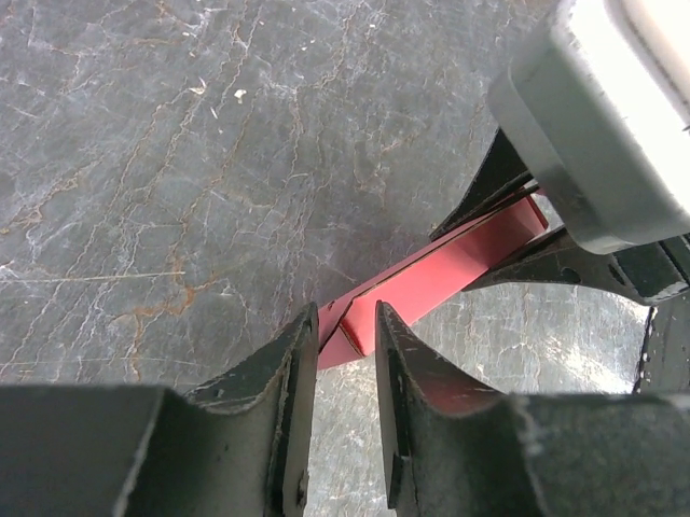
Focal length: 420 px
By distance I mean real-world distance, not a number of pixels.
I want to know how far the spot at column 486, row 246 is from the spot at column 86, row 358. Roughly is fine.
0.20 metres
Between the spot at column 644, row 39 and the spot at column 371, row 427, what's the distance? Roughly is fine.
0.22 metres
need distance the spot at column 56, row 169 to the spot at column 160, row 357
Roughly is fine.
0.11 metres
